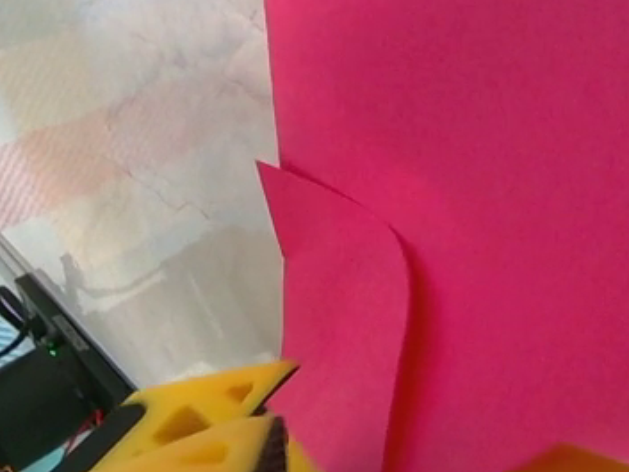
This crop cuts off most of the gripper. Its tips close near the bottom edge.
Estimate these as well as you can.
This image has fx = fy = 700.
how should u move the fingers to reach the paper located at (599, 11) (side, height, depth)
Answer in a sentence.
Move the gripper 2.5 centimetres to the right, 5.6 centimetres up and 0.8 centimetres forward.
